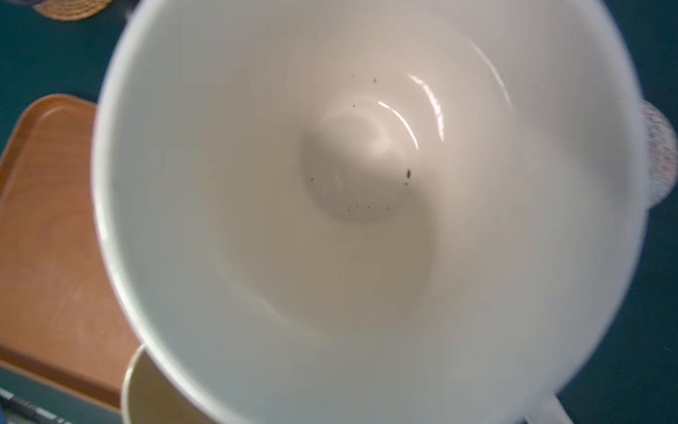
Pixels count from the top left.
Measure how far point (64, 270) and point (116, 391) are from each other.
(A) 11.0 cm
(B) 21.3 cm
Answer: A
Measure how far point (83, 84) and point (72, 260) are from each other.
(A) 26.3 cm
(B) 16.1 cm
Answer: B
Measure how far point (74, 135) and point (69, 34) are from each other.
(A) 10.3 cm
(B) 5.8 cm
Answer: A
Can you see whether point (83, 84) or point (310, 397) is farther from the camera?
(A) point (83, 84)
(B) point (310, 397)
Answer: A
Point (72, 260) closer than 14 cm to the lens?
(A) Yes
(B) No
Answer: B
